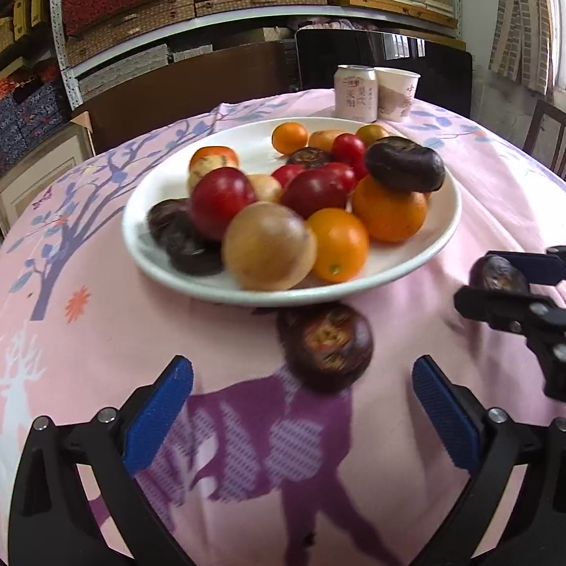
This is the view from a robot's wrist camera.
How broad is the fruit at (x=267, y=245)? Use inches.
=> About 1.4 in across.
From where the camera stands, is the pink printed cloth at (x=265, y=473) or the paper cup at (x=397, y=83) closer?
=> The pink printed cloth, I think.
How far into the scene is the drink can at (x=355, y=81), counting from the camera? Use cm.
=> Roughly 29.2 cm from the viewpoint.
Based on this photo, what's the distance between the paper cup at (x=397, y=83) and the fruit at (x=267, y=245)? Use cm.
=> It's about 36.9 cm.
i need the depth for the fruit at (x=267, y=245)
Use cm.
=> Depth: 10.2 cm.
